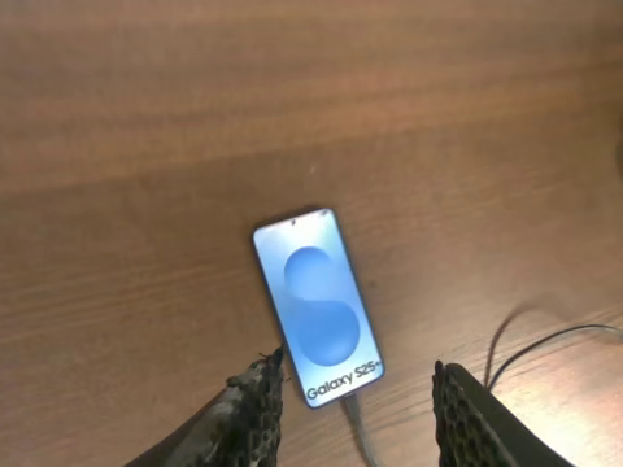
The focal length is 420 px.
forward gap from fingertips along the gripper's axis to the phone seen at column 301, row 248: 24.4 cm
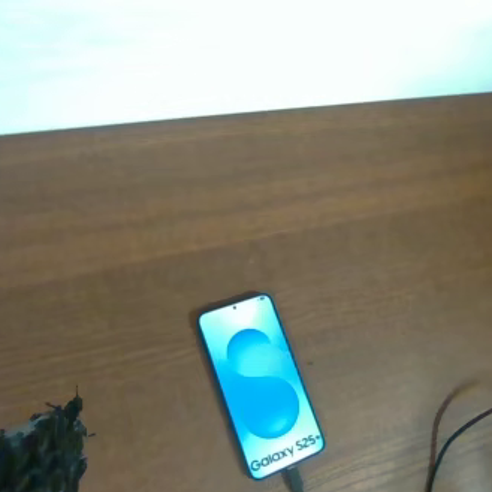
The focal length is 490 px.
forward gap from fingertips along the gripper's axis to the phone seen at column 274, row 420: 26.7 cm
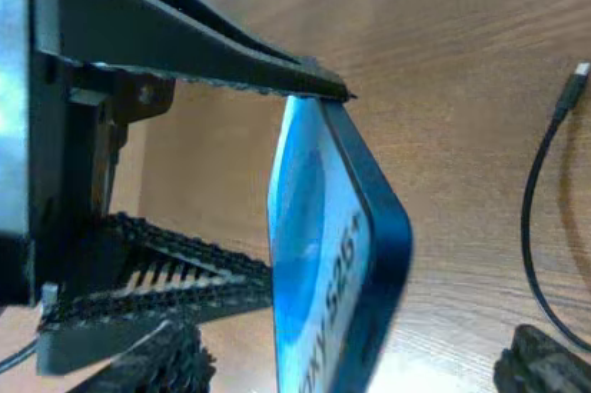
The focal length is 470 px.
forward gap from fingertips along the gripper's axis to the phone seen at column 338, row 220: 1.2 cm
